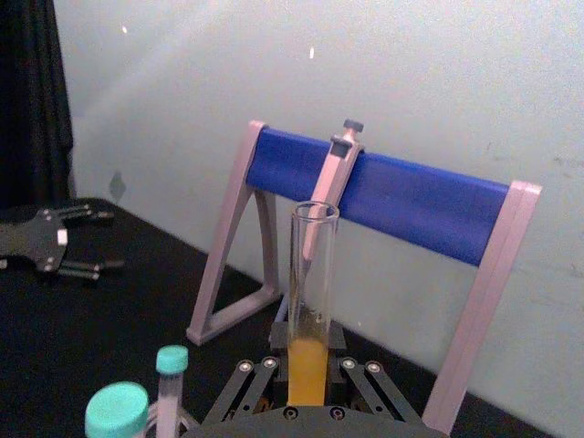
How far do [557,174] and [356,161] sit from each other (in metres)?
0.194

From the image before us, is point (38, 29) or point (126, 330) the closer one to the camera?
point (126, 330)

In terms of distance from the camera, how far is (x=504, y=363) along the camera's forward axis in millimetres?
405

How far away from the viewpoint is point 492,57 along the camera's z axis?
355 millimetres

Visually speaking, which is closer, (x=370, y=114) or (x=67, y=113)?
(x=370, y=114)

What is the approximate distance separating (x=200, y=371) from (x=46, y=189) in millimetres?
742

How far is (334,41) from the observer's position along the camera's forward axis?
44.8 cm

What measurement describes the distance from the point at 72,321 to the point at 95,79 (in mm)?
562

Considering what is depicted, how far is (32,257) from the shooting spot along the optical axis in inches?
13.50

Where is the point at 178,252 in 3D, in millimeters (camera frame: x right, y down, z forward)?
(-203, 60, 654)

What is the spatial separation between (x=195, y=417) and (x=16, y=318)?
0.268m

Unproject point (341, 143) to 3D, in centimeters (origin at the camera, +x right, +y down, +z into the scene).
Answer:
(4.6, -6.6, 31.6)

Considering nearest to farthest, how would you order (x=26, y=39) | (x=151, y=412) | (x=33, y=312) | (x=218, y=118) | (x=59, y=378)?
(x=151, y=412) → (x=59, y=378) → (x=33, y=312) → (x=218, y=118) → (x=26, y=39)

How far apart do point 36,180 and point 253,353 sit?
75.5 cm

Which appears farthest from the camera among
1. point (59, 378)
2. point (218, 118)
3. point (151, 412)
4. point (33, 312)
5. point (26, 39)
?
point (26, 39)

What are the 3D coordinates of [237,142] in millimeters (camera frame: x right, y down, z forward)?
(-84, -123, 579)

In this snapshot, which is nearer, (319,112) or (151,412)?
(151,412)

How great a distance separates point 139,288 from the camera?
1.742ft

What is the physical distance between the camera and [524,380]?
397 mm

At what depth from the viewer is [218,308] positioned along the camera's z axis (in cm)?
52.1

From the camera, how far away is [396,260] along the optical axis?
458mm

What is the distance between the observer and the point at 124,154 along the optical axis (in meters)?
0.770

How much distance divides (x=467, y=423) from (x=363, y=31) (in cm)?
45.9
